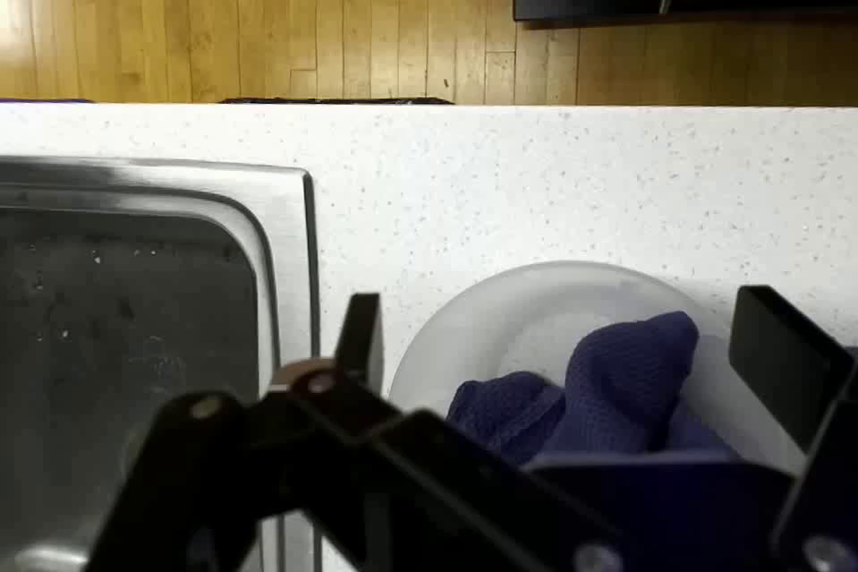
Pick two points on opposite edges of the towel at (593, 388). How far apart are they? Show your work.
Actual size ≈ 12.9 cm
Opposite edges: (454, 396), (682, 384)
Size in the image = sqrt((682 - 454)^2 + (396 - 384)^2) = 228 px
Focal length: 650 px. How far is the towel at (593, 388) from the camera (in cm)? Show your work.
Depth = focal length * actual size / size in the image = 650 * 12.9 / 228 = 36.8 cm
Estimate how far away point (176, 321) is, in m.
0.65
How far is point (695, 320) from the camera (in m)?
0.39
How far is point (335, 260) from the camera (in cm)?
45.2
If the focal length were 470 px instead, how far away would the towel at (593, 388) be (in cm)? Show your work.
Depth = focal length * actual size / size in the image = 470 * 12.9 / 228 = 26.6 cm
